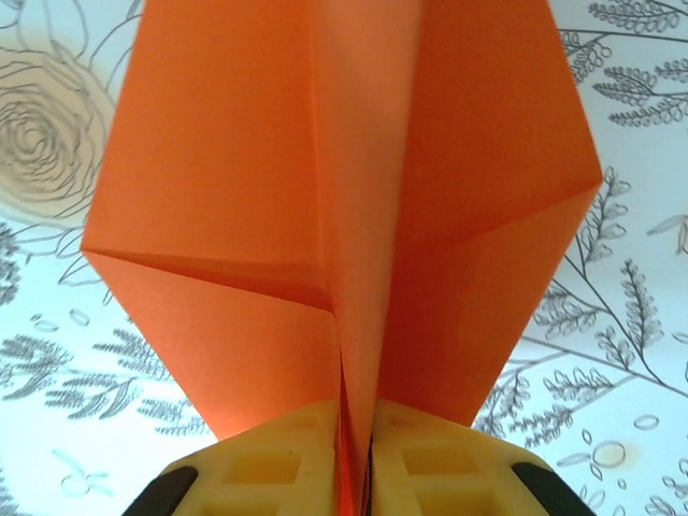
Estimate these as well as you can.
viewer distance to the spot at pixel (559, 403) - 11.5 centimeters
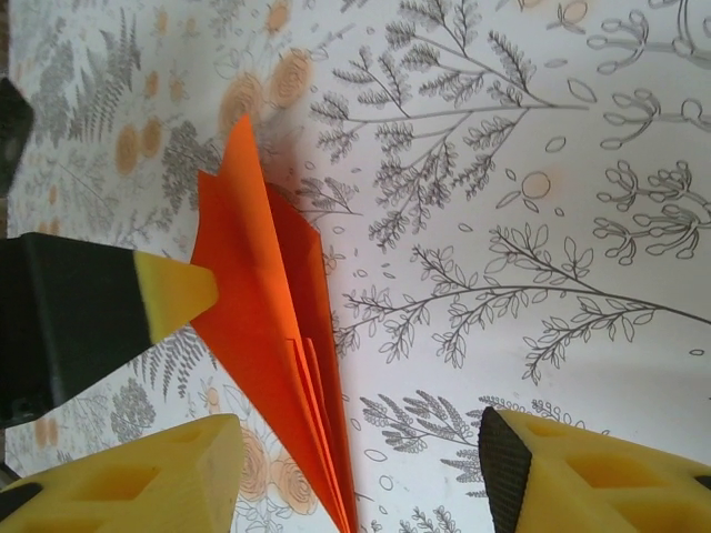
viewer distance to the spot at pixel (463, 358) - 15.6 centimeters
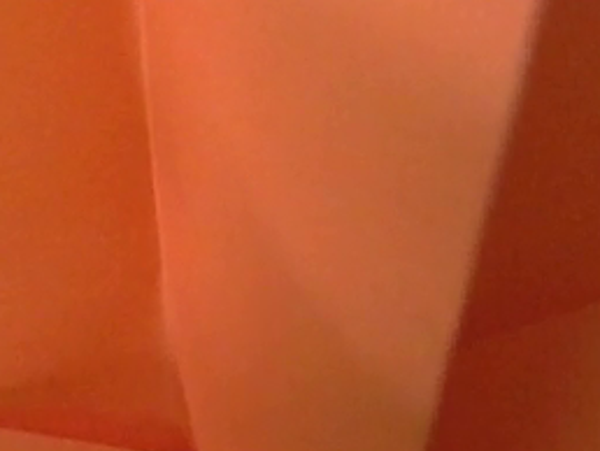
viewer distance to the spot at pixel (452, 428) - 8.3 centimeters
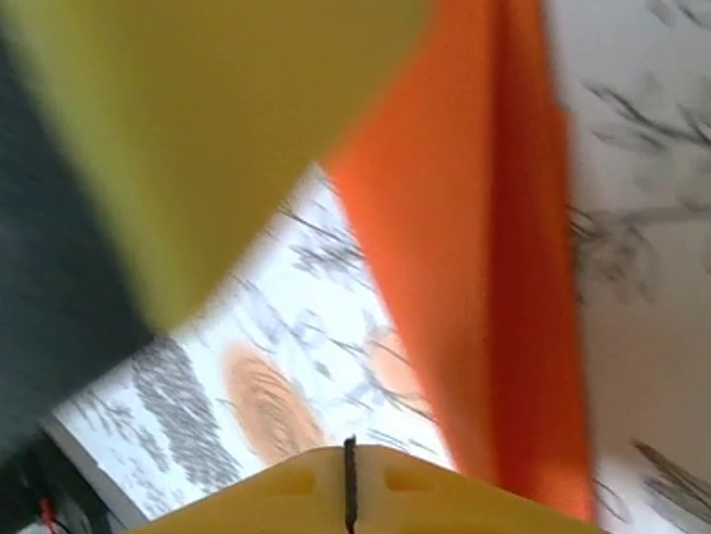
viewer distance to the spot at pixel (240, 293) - 15.5 centimeters
